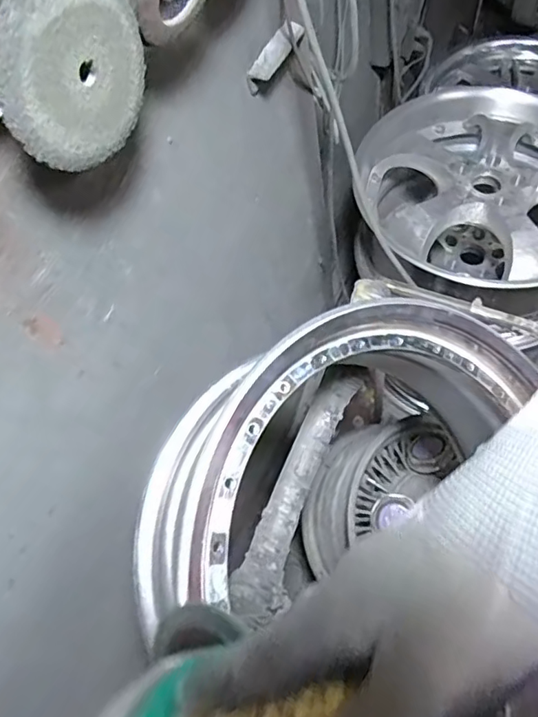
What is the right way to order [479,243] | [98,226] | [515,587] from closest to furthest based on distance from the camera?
[515,587], [98,226], [479,243]

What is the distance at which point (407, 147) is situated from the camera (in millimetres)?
982

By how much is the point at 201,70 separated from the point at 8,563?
0.550m

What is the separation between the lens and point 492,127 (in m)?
0.992

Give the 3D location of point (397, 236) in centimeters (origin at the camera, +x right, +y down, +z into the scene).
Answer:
(22.5, -21.4, 90.7)

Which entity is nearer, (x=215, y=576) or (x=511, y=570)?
(x=511, y=570)

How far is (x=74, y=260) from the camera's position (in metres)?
0.525

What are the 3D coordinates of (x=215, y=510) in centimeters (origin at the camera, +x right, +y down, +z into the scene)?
(-3.9, 11.4, 44.0)

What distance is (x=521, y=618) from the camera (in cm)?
17.5

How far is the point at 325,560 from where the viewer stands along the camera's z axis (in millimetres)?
1034

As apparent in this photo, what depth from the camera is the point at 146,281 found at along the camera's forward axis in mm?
642

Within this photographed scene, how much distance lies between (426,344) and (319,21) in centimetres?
47.6

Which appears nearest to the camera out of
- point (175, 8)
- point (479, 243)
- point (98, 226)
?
point (175, 8)

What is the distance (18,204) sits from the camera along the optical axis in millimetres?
443

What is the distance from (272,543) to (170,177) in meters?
0.420

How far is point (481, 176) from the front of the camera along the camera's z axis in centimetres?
93.6

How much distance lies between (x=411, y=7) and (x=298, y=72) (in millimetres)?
665

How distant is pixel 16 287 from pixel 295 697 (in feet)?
1.264

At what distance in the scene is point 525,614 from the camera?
17.5 centimetres

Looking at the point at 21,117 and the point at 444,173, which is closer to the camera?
the point at 21,117

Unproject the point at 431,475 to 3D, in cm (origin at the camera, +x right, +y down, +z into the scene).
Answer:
(30.1, 21.1, 100.4)

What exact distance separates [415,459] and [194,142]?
2.263 feet

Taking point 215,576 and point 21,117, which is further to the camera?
point 215,576
